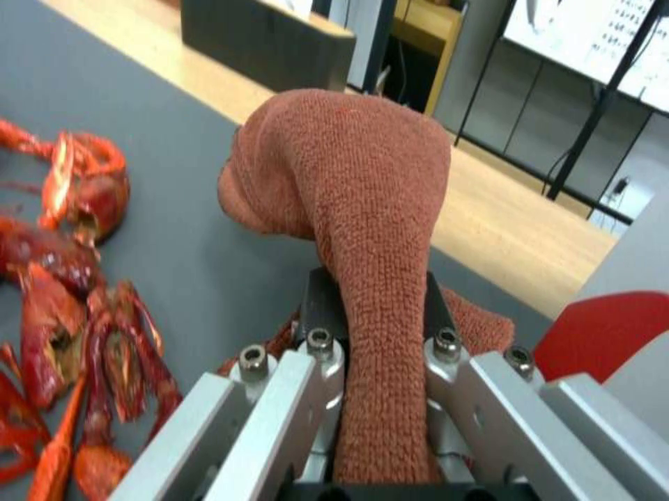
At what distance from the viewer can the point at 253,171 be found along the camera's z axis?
0.165m

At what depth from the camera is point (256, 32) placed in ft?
1.482

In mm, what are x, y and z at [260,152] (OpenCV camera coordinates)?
(-33, -34, 156)

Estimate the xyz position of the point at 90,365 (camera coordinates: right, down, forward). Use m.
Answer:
(-0.108, 0.039, 0.151)

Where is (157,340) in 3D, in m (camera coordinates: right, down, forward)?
(-0.090, 0.035, 0.175)

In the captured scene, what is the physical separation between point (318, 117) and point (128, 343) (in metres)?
0.120

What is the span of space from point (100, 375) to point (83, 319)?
26 mm

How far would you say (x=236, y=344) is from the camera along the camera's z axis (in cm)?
20.6

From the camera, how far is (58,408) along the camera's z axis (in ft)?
0.483

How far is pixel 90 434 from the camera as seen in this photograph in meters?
0.139

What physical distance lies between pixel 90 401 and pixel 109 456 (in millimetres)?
22

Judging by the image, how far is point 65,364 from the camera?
0.152m

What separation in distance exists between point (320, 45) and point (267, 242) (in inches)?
10.03

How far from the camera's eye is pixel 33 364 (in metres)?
0.147

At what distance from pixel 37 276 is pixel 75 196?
5.3 cm

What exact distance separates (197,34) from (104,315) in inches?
16.73

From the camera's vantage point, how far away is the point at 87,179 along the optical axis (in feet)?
0.712

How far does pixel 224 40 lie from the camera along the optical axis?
0.475 meters
